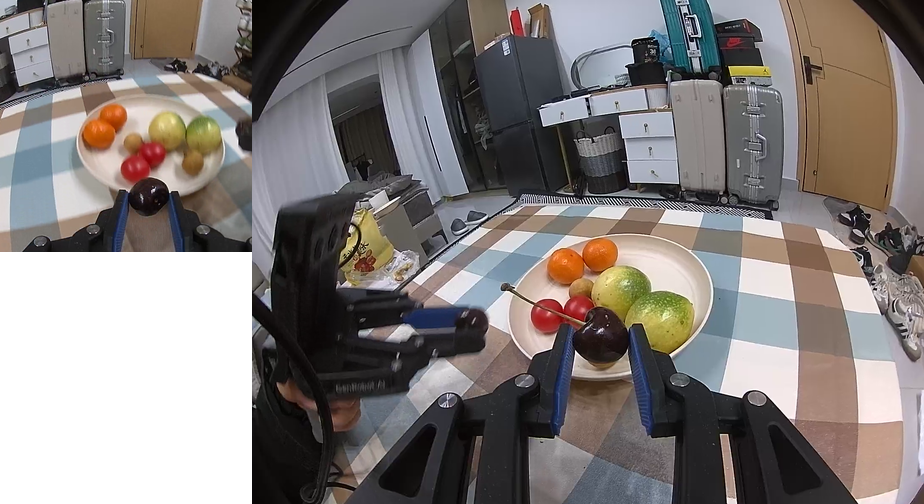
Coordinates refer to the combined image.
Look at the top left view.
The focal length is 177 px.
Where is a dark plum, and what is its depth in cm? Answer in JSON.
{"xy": [149, 201], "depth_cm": 11.8}
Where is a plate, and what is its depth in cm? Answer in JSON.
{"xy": [101, 165], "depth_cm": 23.7}
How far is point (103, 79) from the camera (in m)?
1.59
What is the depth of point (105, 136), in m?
0.24
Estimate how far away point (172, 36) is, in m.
2.03
